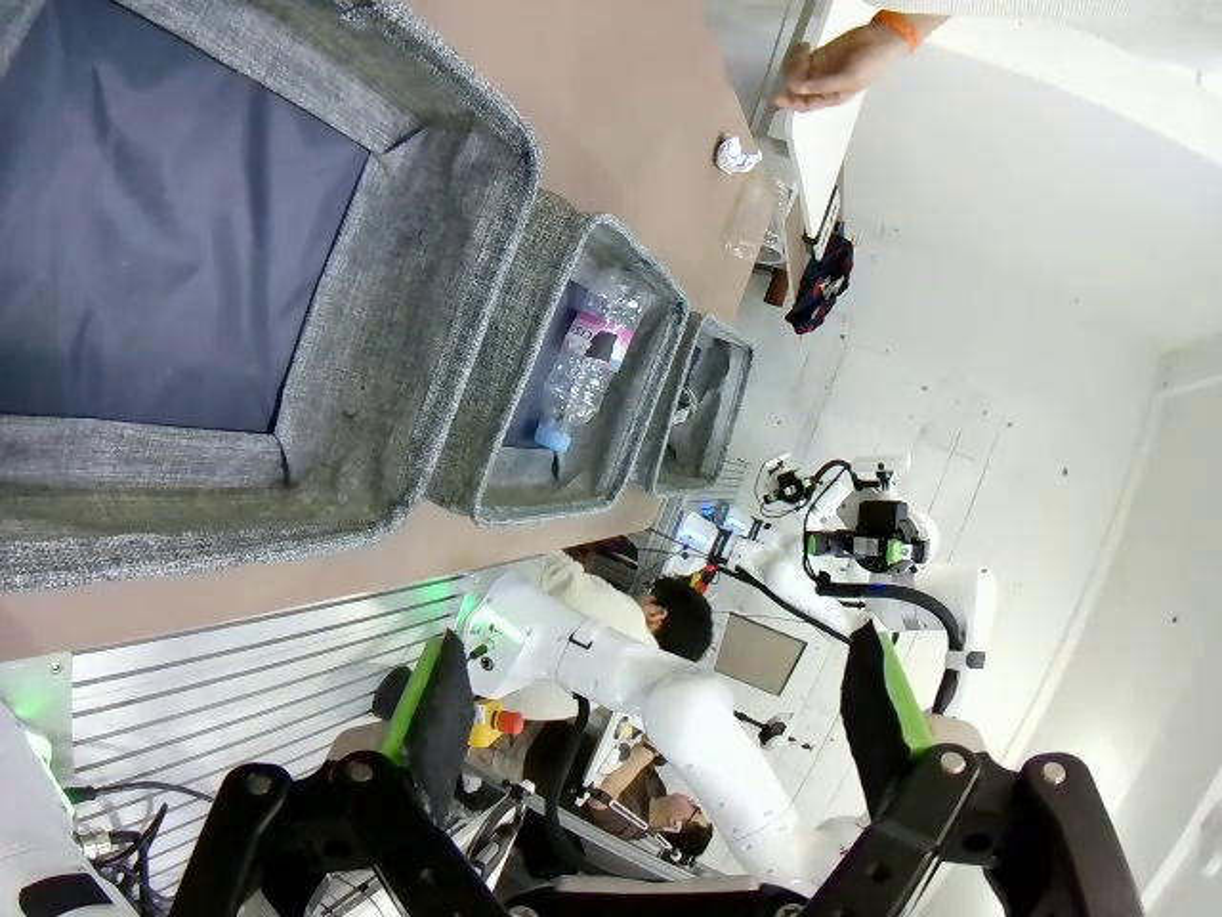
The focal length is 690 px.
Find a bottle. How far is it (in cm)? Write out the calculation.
Pixel: (600, 333)
Opposite edges: (562, 349), (614, 372)
Size in pixels = sqrt((614 - 562)**2 + (372 - 349)**2) = 57 px
Real size ~ 5.1 cm
Distance from the camera = focal length * real size / size in pixels = 690 * 5.1 / 57 = 61.7 cm
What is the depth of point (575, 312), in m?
0.59
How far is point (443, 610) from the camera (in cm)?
91.9
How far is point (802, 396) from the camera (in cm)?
364.8
